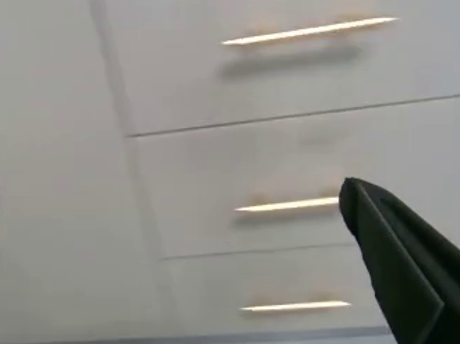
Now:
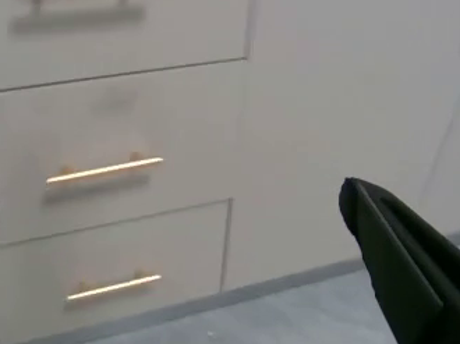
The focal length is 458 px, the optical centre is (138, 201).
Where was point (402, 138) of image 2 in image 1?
out of view
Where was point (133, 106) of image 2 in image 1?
[339, 142]
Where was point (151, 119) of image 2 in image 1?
[357, 154]
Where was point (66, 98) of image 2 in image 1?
[268, 135]
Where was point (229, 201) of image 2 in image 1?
hidden
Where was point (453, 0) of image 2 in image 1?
out of view
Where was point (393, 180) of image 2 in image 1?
out of view
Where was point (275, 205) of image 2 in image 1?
out of view
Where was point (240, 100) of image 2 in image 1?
out of view
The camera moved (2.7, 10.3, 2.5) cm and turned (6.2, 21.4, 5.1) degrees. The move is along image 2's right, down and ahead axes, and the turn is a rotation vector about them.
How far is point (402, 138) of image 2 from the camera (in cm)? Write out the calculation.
Match in image 1: out of view, so can't triangulate
Depth by eye: about 78.0 cm
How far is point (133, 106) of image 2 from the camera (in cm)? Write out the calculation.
Match in image 1: (339, 142)
Lens distortion: small
Without the rotation = (339, 142) rotated by (-6.2, -21.4, -5.1) degrees = (152, 186)
Disparity in y = 186 - 106 = 80 px
Pixels from centre = 186 - 201 = -15 px
Depth = (focal length * move down - pixels from centre * move ahead) / disparity = (458 * 10.3 - (-15) * 2.5) / 80 = (4717.4 - (-37.5)) / 80 = 4754.9 / 80 = 59.4 cm
